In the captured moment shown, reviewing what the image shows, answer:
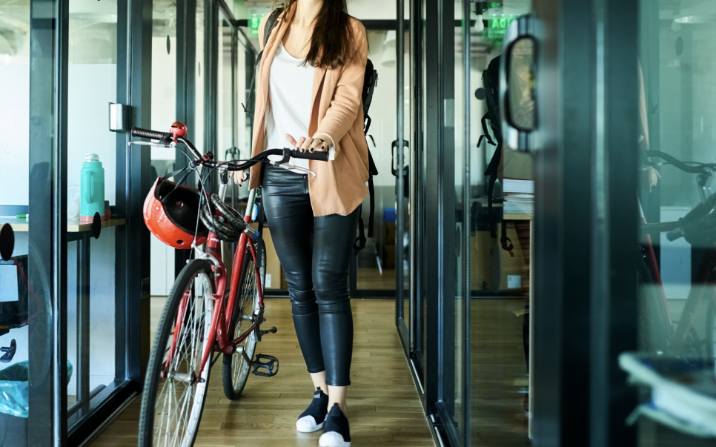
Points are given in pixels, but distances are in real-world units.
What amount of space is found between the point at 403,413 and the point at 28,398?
1.23 metres

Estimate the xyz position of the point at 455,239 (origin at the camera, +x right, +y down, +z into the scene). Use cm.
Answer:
(29, 4, 200)

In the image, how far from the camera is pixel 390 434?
2225 mm

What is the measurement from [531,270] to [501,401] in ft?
1.76

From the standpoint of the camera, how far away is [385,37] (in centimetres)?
494

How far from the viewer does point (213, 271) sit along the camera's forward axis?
6.24 feet

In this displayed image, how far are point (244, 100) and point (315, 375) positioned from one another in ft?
12.9

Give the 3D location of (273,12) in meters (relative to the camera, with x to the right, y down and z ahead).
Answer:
(-0.28, -0.71, 2.26)

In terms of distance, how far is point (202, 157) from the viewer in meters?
1.79

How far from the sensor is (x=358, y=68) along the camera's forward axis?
6.92 feet

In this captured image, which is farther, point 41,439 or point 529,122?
point 41,439

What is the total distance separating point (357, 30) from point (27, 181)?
106 cm

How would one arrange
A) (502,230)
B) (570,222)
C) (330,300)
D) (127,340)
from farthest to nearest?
(127,340), (330,300), (502,230), (570,222)

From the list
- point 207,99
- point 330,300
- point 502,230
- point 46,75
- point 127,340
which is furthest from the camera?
point 207,99

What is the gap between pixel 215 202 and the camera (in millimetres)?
1891

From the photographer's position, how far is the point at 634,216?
0.72 m

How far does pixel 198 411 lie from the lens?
1885 mm

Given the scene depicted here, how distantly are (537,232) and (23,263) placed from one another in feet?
4.65

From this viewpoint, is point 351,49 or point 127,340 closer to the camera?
point 351,49

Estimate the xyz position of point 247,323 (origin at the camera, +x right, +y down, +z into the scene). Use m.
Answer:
(-0.40, 0.36, 2.46)

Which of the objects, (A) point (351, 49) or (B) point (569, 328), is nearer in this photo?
(B) point (569, 328)

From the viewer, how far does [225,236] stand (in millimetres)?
1941

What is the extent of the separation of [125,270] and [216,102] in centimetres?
227
